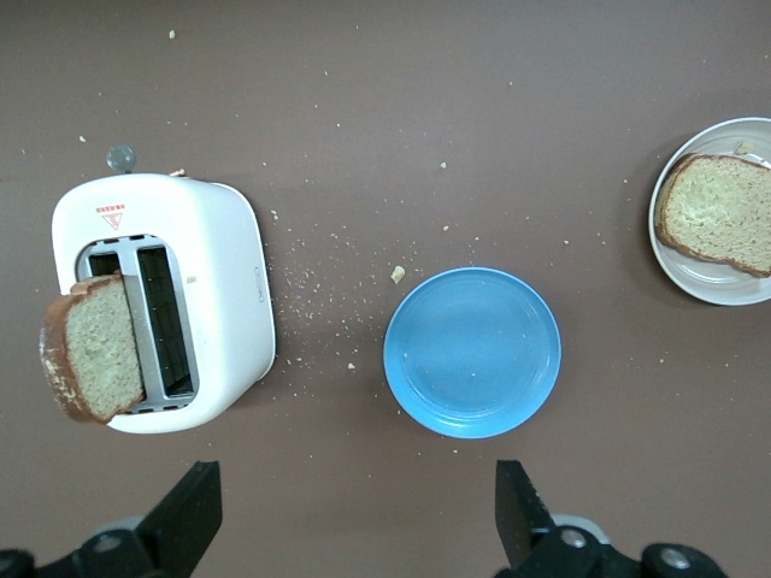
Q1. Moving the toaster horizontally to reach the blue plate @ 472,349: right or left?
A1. Right.

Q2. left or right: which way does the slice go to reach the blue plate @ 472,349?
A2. Right.

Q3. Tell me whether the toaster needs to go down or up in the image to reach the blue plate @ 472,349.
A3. Down.

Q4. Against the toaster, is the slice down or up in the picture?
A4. Down.

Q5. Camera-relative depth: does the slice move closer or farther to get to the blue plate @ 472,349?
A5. Farther.

